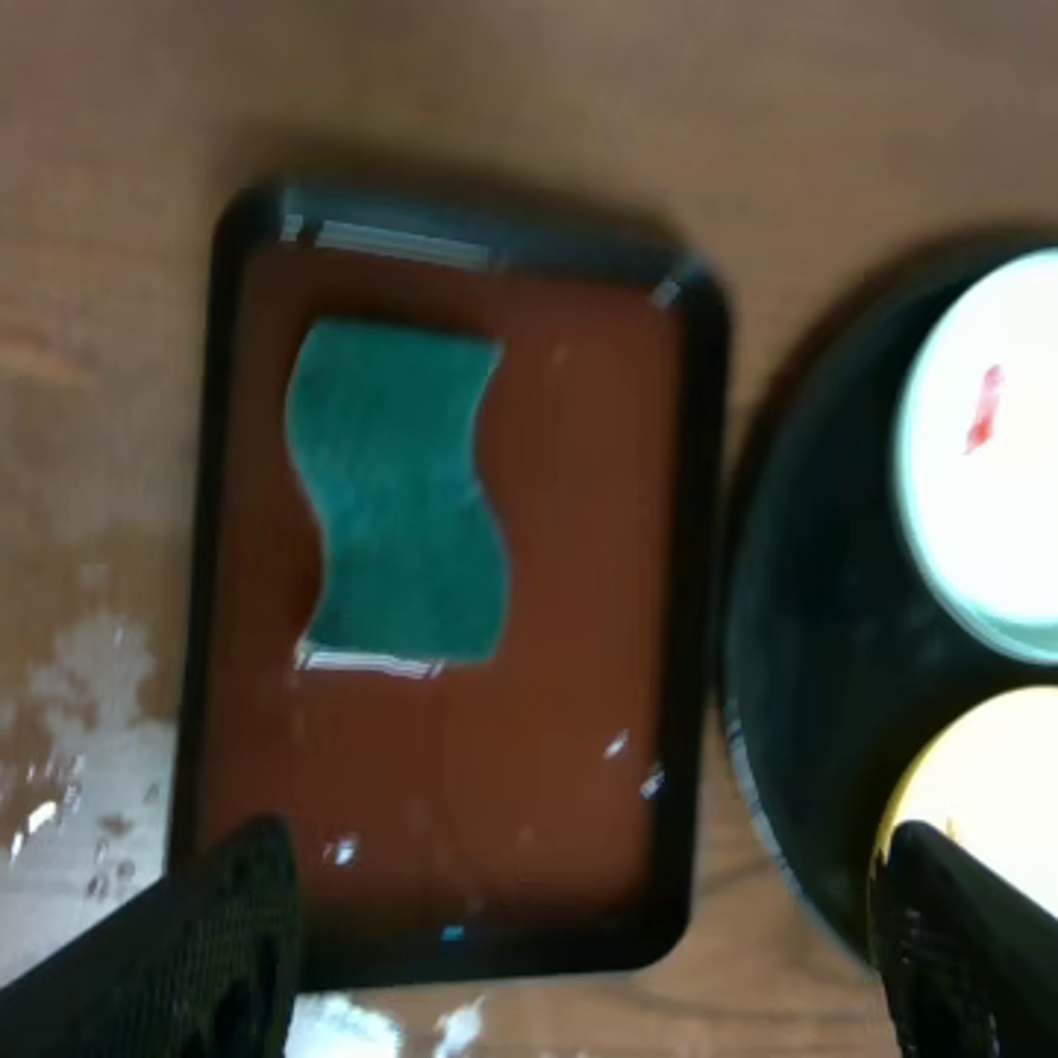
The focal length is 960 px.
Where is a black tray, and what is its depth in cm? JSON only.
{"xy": [853, 674], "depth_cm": 42.7}
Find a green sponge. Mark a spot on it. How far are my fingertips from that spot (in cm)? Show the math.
Where the fingertips would meet: at (580, 867), depth ≈ 9.5 cm
Green sponge: at (389, 383), depth ≈ 33.3 cm
Ahead = object depth - fingertip depth = 33.3 - 9.5 = 23.8 cm
Right of the fingertips ≈ -6.9 cm
Down from the fingertips ≈ -8.4 cm
Straight-line distance = √(ahead² + right² + down²) = √(23.8² + (-6.9)² + (-8.4)²) = 26.2 cm
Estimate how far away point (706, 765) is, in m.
0.407
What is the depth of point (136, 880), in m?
0.337
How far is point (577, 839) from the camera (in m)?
0.381
